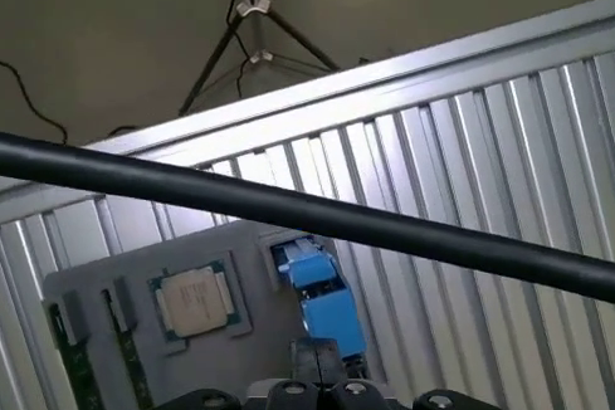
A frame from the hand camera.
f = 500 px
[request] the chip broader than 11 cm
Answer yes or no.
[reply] no
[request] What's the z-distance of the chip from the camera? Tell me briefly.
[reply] Close to 33.3 cm.
